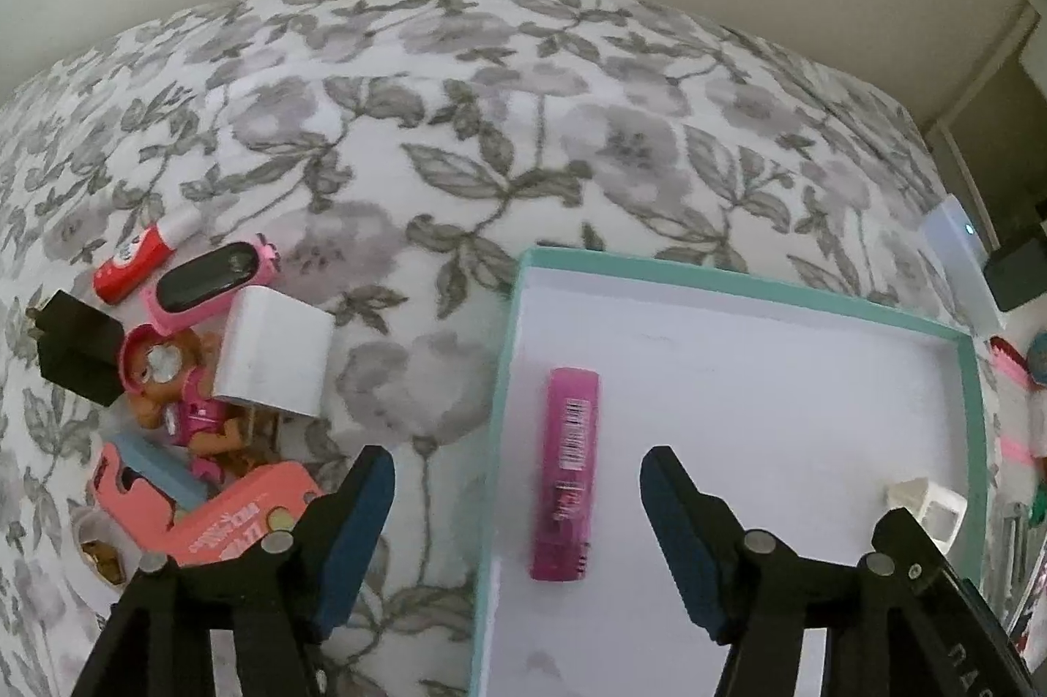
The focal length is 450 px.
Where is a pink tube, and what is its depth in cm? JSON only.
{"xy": [565, 474], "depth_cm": 15.9}
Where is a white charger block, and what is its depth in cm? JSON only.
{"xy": [274, 363], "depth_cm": 14.7}
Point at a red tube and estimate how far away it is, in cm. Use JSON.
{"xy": [131, 268], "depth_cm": 17.2}
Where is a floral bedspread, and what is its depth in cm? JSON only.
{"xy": [442, 143], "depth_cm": 22.3}
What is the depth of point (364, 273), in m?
0.20
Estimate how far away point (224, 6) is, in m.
0.28
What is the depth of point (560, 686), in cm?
14.0
